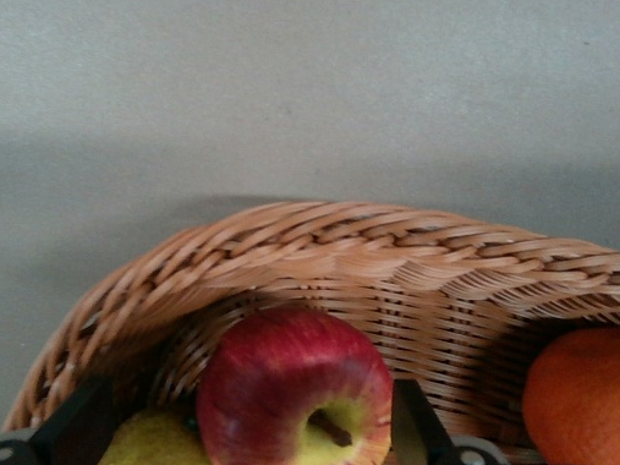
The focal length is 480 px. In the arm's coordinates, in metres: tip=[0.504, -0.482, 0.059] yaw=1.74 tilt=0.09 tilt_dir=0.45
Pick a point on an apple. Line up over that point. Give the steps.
Apple: pixel (296, 386)
Spot straight below the gripper: (252, 406)
Gap right in the picture: about 0.015 m
Gap up in the picture: about 0.012 m
Picture right, in the arm's axes = (cos(yaw), sin(yaw)) = (cos(1.74), sin(1.74)) = (-0.168, 0.986)
Picture up, in the arm's axes = (-sin(yaw), cos(yaw)) = (-0.986, -0.168)
Move = gap right * picture right + gap up * picture up = 0.015 * (-0.168, 0.986) + 0.012 * (-0.986, -0.168) = (-0.014, 0.013) m
Target = tip + move = (0.504, -0.482) + (-0.014, 0.013) = (0.490, -0.469) m
Length of the move = sqrt((-0.014)^2 + 0.013^2) = 0.019 m
Already lined up (within 0.02 m)? 0.019 < 0.02, so yes
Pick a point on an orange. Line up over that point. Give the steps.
Orange: pixel (598, 386)
Spot straight below the gripper: (252, 406)
Gap right in the picture: about 0.130 m
Gap up in the picture: about -0.002 m
Picture right, in the arm's axes = (cos(yaw), sin(yaw)) = (cos(1.74), sin(1.74)) = (-0.168, 0.986)
Picture up, in the arm's axes = (-sin(yaw), cos(yaw)) = (-0.986, -0.168)
Move = gap right * picture right + gap up * picture up = 0.130 * (-0.168, 0.986) + (-0.002) * (-0.986, -0.168) = (-0.020, 0.129) m
Target = tip + move = (0.504, -0.482) + (-0.020, 0.129) = (0.484, -0.353) m
Length of the move = sqrt((-0.020)^2 + 0.129^2) = 0.131 m
Already lined up (within 0.02 m)? 0.131 >= 0.02, so no
